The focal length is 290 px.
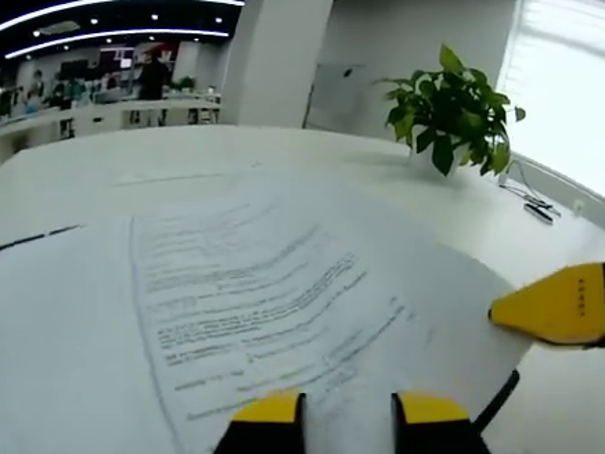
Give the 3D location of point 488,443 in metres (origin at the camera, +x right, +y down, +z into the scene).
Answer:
(0.094, 0.113, 0.098)

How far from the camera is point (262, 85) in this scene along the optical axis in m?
2.534

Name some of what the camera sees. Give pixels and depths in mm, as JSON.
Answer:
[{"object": "printed page", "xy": [265, 288], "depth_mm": 189}]

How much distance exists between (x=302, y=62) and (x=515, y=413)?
120.82 inches

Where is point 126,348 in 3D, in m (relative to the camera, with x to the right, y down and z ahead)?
(-0.098, 0.060, 0.126)

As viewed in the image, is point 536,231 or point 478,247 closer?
point 478,247

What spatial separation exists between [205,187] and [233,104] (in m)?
2.553

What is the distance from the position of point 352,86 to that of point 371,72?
0.897 ft

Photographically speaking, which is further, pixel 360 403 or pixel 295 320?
pixel 295 320

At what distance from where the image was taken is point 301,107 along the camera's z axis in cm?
289.2

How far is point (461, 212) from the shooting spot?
465 millimetres

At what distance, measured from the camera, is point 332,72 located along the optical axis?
318.7 cm

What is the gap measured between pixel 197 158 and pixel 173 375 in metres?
0.464

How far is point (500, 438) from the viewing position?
100 mm

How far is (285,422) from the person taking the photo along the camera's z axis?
78mm

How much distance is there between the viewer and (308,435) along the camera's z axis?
0.098m

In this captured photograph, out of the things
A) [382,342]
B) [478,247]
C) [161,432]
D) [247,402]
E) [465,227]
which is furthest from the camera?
[465,227]

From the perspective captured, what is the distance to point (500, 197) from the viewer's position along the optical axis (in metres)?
0.733
